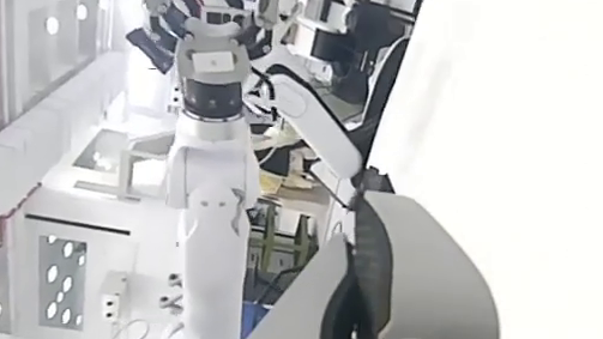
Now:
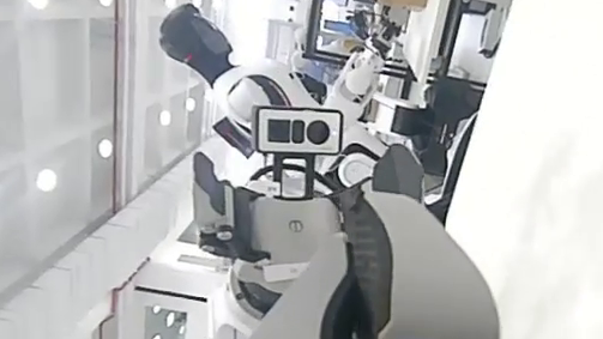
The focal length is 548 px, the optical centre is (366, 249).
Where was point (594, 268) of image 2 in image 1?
[515, 153]
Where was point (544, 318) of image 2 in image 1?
[472, 198]
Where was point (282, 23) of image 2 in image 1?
out of view
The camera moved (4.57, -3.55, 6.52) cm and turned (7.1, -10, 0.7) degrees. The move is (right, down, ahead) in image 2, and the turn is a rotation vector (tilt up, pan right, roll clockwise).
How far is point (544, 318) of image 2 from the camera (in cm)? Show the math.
Same point in image 1: (472, 198)
Lens distortion: small
Without the rotation = (472, 198) rotated by (-7.1, 10, -0.7) degrees = (575, 263)
Shift in y = 263 - 318 = -55 px
Pixels from centre = 263 - 249 = 14 px
Depth = (focal length * move down - pixels from centre * move ahead) / shift = (548 * (-3.55) - 14 * 6.52) / (-55) = (-1945.4 - 91.28) / (-55) = -2036.68 / (-55) = 37.0 cm
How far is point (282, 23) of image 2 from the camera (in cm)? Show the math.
Same point in image 1: out of view, so can't triangulate
Depth ≈ 561.8 cm
